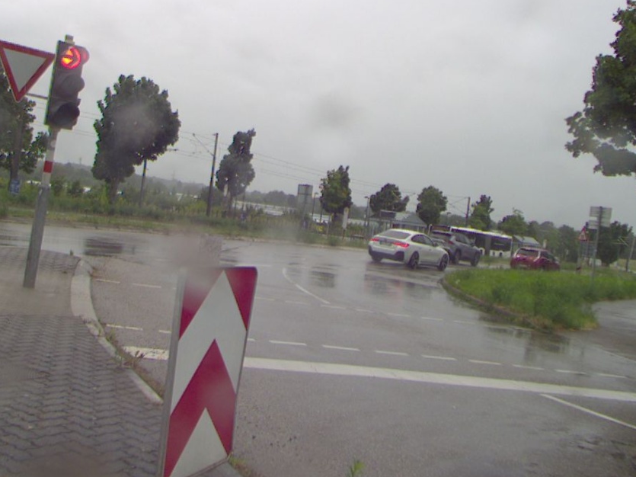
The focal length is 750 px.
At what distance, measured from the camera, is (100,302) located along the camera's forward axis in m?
10.2

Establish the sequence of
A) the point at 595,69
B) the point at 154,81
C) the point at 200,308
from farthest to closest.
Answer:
the point at 154,81
the point at 595,69
the point at 200,308

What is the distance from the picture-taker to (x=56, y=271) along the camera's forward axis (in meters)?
12.1

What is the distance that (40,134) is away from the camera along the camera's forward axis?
60.8m

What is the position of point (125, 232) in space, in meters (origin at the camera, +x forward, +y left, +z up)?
(25.36, 6.65, 0.22)

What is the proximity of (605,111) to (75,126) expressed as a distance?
14474 millimetres

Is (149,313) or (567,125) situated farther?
(567,125)

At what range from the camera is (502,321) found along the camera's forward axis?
17913mm

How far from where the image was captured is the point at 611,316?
22.5 m

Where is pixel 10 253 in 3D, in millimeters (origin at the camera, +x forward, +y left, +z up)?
(12908, 5459, -257)

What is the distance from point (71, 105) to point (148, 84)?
4083cm

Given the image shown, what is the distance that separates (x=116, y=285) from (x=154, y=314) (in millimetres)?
2686

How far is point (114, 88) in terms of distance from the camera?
4857cm

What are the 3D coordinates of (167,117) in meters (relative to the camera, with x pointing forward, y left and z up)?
(49.84, 10.21, 7.88)

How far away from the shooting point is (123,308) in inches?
395

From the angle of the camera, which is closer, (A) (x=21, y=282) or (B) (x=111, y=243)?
(A) (x=21, y=282)

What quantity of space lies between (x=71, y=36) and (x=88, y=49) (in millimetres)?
333

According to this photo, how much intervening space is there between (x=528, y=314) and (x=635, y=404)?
7.59 metres

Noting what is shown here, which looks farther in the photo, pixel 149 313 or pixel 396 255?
pixel 396 255

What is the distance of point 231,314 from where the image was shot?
36.3 feet

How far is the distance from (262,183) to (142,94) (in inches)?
1896

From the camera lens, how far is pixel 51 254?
13874 mm

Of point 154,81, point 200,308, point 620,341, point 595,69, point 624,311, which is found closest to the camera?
point 200,308
